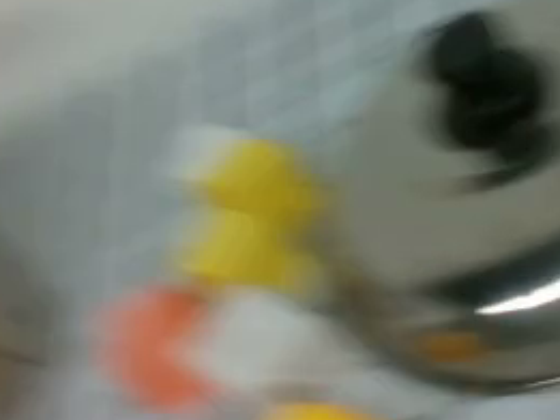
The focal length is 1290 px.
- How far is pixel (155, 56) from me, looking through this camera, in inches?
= 31.3
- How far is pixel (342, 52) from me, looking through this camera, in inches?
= 27.2
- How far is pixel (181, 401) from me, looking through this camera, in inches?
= 22.2
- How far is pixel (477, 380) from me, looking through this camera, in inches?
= 19.0
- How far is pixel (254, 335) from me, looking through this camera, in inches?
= 20.8
